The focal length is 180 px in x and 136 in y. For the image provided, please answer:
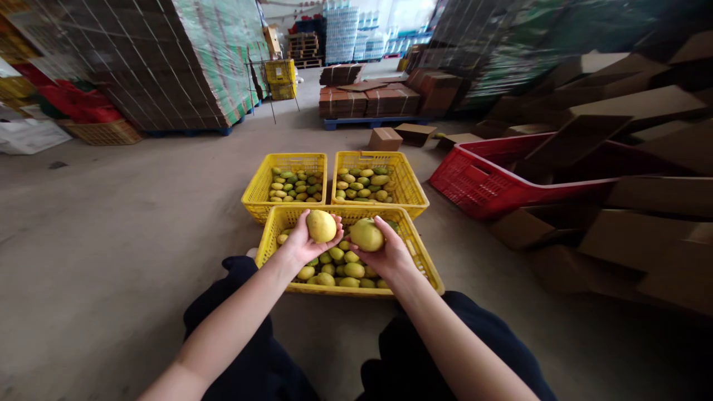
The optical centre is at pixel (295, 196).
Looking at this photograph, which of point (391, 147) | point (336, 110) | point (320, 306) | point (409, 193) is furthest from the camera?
point (336, 110)

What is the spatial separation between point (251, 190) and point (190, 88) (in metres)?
1.48

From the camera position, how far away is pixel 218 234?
3.000 ft

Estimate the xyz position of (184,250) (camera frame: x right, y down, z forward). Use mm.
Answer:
(-531, 342, 845)

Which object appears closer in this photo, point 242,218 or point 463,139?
point 242,218

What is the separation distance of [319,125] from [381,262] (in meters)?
1.91

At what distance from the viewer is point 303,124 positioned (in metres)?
1.91

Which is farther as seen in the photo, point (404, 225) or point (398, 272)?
point (404, 225)

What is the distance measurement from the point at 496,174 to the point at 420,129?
3.004 ft

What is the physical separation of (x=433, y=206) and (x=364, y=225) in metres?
0.96

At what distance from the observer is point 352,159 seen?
3.370 feet

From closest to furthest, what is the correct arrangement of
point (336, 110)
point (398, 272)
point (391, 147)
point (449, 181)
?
point (398, 272), point (449, 181), point (391, 147), point (336, 110)

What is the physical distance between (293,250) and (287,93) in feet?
10.83

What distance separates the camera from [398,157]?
94.1 cm

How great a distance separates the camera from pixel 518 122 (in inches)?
48.40

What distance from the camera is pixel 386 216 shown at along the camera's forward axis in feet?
2.30

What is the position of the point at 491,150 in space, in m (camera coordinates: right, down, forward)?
(1.149, -0.357, 1.036)

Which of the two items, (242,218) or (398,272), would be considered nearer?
(398,272)

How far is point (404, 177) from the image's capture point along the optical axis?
852 mm

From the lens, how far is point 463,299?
0.39 meters

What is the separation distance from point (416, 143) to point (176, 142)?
2408 mm

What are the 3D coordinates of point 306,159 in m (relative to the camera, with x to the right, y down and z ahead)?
(0.065, -0.290, 1.036)

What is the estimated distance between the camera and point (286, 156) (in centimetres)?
101.5
